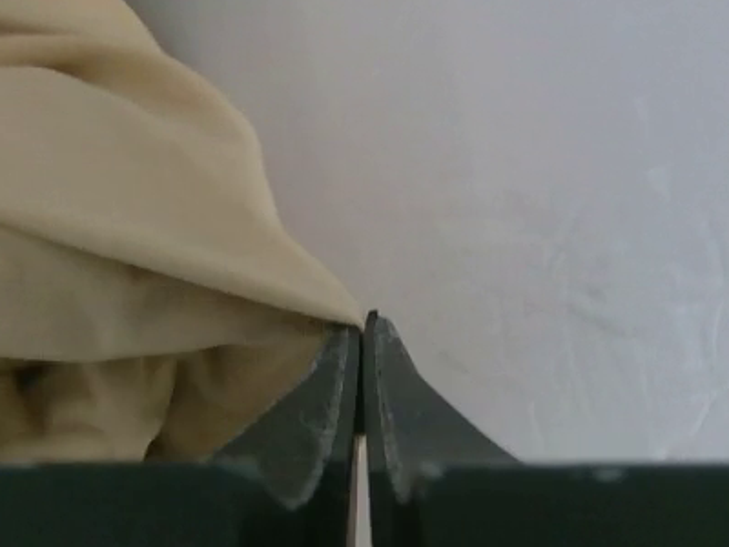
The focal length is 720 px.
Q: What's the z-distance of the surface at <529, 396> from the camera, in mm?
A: 277
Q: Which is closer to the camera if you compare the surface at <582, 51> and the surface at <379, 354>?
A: surface at <379, 354>
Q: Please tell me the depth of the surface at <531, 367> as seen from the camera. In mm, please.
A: 275
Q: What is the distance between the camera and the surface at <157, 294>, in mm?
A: 166
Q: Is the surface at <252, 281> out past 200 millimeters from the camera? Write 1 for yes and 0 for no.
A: 0
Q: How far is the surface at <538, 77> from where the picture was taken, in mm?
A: 255
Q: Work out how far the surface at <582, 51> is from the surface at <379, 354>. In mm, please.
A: 173
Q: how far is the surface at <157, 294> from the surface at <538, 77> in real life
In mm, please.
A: 162
